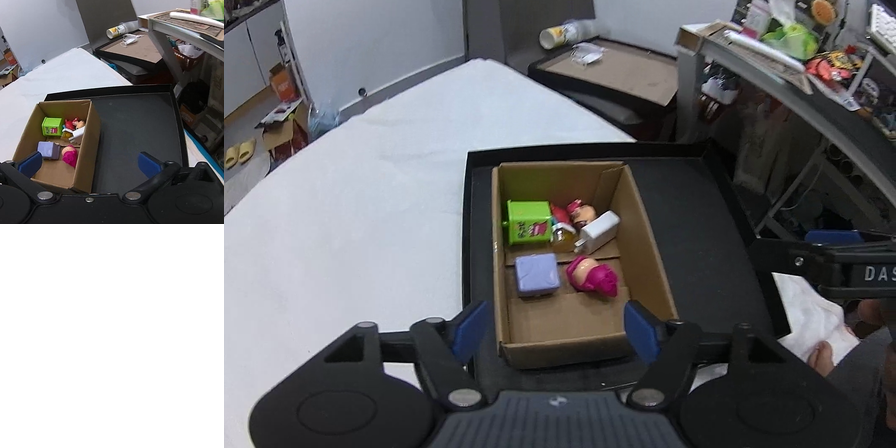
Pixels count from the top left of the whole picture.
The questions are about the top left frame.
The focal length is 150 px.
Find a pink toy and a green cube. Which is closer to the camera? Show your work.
Pink toy: at (69, 156), depth ≈ 31.1 cm
Green cube: at (52, 125), depth ≈ 37.7 cm
Compare the depths: 31.1 < 37.7
Closer: pink toy
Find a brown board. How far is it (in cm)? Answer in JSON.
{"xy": [133, 48], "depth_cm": 69.8}
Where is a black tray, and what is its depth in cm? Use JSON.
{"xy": [135, 124], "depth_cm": 38.4}
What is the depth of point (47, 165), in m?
0.356
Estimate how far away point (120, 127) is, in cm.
39.1
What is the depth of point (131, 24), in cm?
79.1
